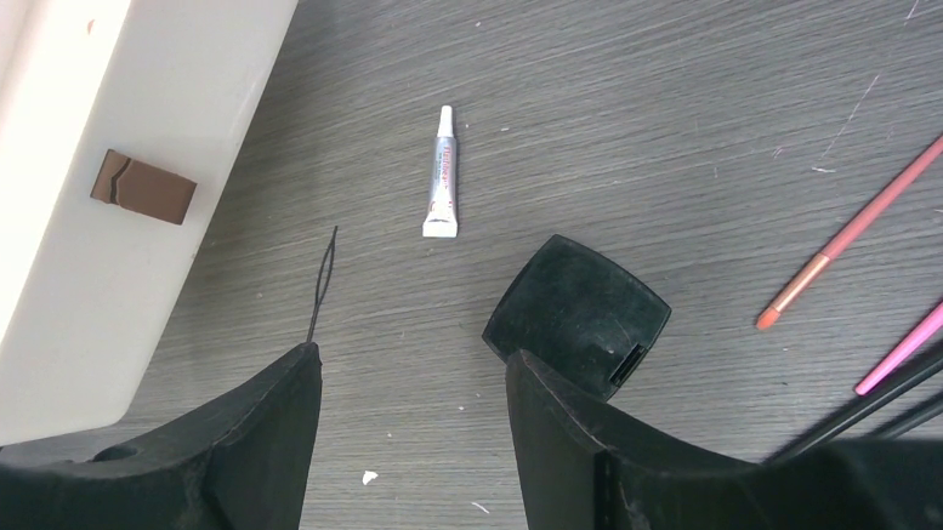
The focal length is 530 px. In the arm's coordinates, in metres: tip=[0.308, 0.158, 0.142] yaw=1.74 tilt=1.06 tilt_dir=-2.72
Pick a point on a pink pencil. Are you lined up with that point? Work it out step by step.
Pink pencil: at (930, 324)
Where the gripper would land if lowered vertically: (518, 364)
Offset right in the picture: about 0.163 m
Offset up in the picture: about 0.015 m
Picture right, in the arm's axes = (cos(yaw), sin(yaw)) = (cos(1.74), sin(1.74)) = (-0.168, 0.986)
Picture up, in the arm's axes = (-sin(yaw), cos(yaw)) = (-0.986, -0.168)
Move = offset right * picture right + offset up * picture up = 0.163 * (-0.168, 0.986) + 0.015 * (-0.986, -0.168) = (-0.042, 0.158) m
Goal = tip + move = (0.308, 0.158) + (-0.042, 0.158) = (0.266, 0.316) m
Distance to move = sqrt((-0.042)^2 + 0.158^2) = 0.163 m
Lined up (within 0.02 m)? 0.163 >= 0.02, so no
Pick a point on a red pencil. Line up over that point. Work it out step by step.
Red pencil: at (880, 203)
Where the gripper would land if lowered vertically: (518, 364)
Offset right in the picture: about 0.151 m
Offset up in the picture: about 0.064 m
Picture right, in the arm's axes = (cos(yaw), sin(yaw)) = (cos(1.74), sin(1.74)) = (-0.168, 0.986)
Picture up, in the arm's axes = (-sin(yaw), cos(yaw)) = (-0.986, -0.168)
Move = offset right * picture right + offset up * picture up = 0.151 * (-0.168, 0.986) + 0.064 * (-0.986, -0.168) = (-0.088, 0.138) m
Goal = tip + move = (0.308, 0.158) + (-0.088, 0.138) = (0.220, 0.296) m
Distance to move = sqrt((-0.088)^2 + 0.138^2) = 0.164 m
Lined up to begin with (within 0.02 m)? 0.164 >= 0.02, so no
